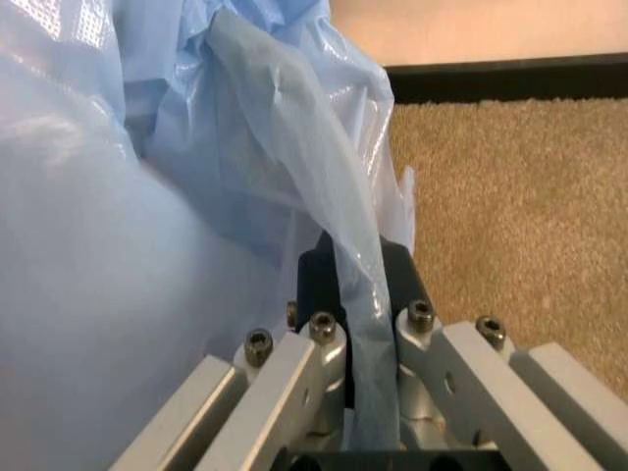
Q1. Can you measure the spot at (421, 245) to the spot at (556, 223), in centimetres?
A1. 15.5 cm

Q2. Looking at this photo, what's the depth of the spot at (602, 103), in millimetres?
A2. 402 mm

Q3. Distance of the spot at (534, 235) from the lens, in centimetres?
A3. 37.1 cm

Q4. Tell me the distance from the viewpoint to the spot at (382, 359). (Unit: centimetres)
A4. 9.1 cm

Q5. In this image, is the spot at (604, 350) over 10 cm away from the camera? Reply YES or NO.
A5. YES

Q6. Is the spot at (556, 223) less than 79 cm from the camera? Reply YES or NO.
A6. YES

